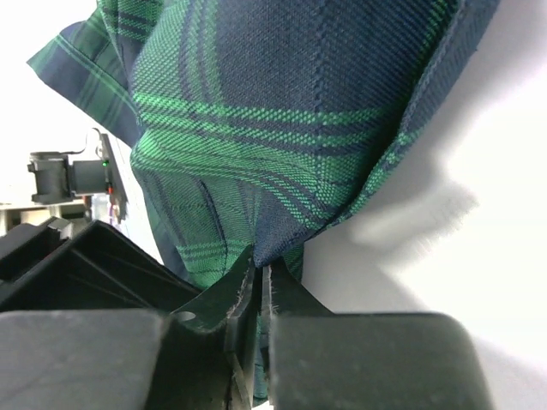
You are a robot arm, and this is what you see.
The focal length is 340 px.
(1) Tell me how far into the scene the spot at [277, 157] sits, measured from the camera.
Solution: About 10.3 centimeters.
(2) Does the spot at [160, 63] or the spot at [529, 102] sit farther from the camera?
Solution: The farther one is the spot at [160, 63].
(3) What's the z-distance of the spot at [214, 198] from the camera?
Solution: Its depth is about 14.9 centimeters.
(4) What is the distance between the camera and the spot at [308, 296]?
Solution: 8.8 centimeters or so.
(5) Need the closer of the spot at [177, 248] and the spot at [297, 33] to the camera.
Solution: Closer: the spot at [297, 33]
